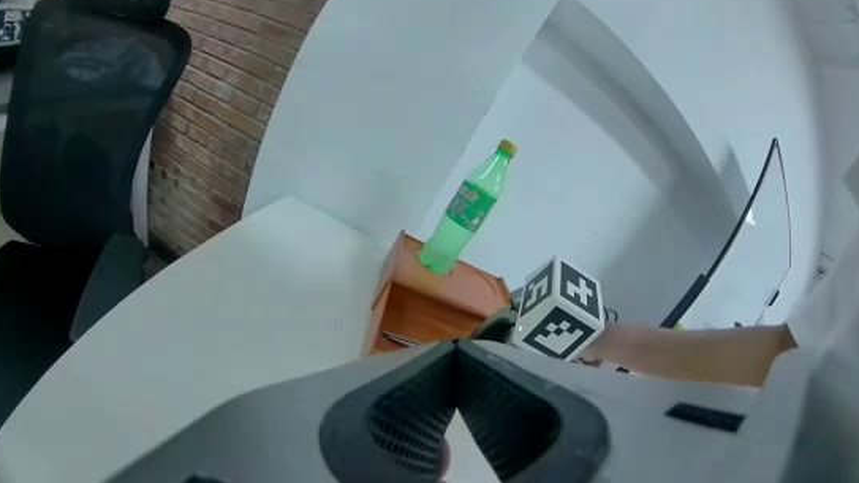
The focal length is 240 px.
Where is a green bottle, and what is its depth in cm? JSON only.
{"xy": [480, 192], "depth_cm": 34.5}
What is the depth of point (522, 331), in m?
0.207
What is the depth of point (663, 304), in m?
0.951
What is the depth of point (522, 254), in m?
0.779
